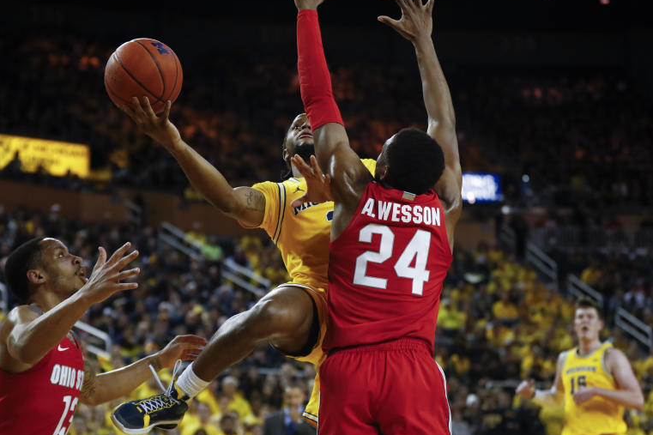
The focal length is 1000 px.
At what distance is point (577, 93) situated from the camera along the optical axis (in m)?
30.1

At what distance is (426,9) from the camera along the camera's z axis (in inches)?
204

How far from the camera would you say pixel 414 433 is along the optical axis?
4.21 m

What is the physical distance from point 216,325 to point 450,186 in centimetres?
1032

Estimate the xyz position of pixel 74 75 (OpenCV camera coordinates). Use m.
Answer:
(-6.18, -3.47, 24.43)

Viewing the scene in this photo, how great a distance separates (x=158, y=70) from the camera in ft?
15.5

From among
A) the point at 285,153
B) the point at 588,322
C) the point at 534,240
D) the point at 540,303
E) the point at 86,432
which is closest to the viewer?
the point at 285,153

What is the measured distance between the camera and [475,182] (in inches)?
1029

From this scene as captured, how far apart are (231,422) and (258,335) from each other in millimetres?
7074

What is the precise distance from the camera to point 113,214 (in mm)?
20545

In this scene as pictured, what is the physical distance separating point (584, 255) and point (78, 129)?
11919 millimetres

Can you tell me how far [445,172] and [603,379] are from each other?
10.8 feet

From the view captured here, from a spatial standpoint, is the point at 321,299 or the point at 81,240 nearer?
the point at 321,299

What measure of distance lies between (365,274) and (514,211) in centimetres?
2176

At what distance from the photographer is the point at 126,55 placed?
4720 millimetres

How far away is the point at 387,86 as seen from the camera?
95.4ft

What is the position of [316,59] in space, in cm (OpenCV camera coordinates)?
(-5, -73, 460)

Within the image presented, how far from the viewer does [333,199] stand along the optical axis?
4.38 metres

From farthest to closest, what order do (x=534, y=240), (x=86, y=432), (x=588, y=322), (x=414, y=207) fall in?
(x=534, y=240) → (x=86, y=432) → (x=588, y=322) → (x=414, y=207)

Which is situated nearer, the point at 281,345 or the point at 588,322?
the point at 281,345

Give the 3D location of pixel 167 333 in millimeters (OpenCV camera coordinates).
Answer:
(-2243, 1637, 14150)

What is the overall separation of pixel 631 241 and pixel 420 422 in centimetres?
2084

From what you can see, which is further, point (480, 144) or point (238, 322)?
point (480, 144)
